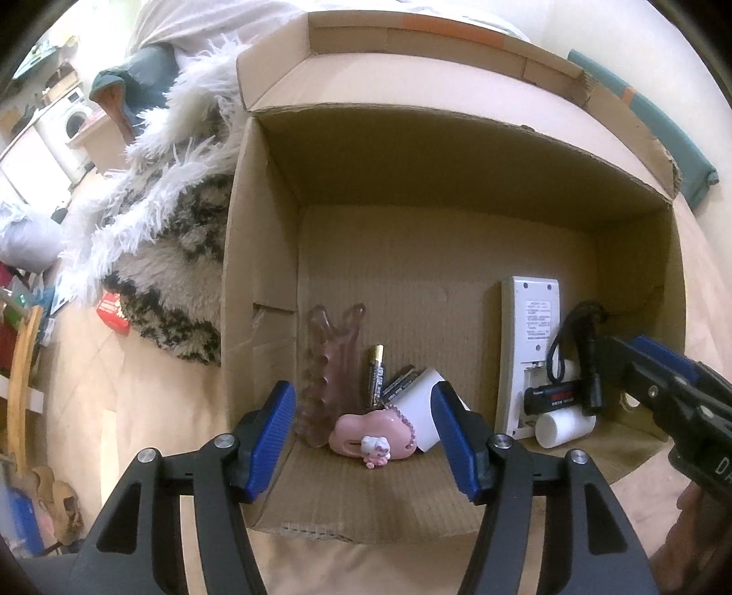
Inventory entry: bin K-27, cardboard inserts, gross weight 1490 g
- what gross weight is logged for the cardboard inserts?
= The logged gross weight is 1490 g.
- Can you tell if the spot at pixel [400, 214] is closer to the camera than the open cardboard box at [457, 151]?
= No.
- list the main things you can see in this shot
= cardboard box, batteries, pink case, white cylinders, white device with label, black cable, fluffy fabric, gripper fingers
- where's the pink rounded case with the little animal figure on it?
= inside the cardboard box
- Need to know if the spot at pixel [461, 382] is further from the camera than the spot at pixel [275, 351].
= Yes.
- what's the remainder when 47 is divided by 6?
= The remainder is 5, since 6 times 7 is 42.
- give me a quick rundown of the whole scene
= An open cardboard box holds a handful of small items, including batteries, white cylinders, a pink case and a white device with a label. Black gripper fingers with blue pads reach in from the bottom edge, and another similar black arm is at the right. Around the box there's fluffy white and dark fabric and a cluttered room with a front-loading washing machine in the back.
